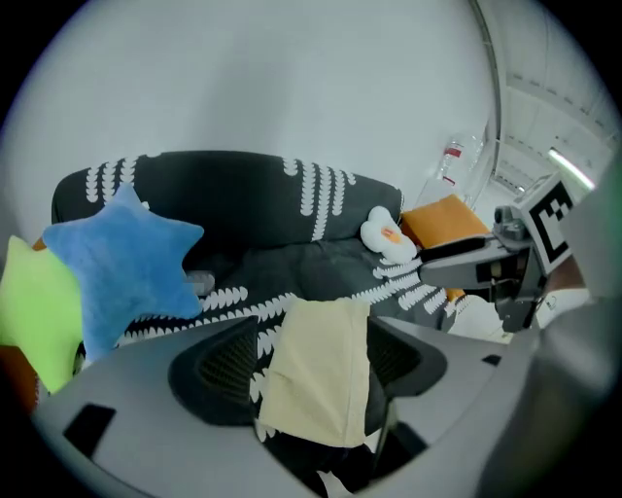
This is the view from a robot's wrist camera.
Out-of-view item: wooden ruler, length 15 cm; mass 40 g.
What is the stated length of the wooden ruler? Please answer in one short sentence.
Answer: The wooden ruler is 15 cm long.
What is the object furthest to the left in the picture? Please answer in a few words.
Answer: A yellow-green star-shaped cushion
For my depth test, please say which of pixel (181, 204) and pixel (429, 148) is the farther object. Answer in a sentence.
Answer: Between pixel (181, 204) and pixel (429, 148), the greater distance from the camera belongs to pixel (429, 148).
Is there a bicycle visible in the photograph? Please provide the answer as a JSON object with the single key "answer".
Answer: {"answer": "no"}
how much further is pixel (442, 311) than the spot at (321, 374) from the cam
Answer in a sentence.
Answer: Seen from the camera, pixel (442, 311) lies further off than the spot at (321, 374) by about 8.0 inches.
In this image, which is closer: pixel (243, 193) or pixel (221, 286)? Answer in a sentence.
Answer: Between pixel (221, 286) and pixel (243, 193), the nearer to the camera turns out to be pixel (221, 286).
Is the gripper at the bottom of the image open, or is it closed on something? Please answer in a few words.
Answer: Closed on a cloth-like item
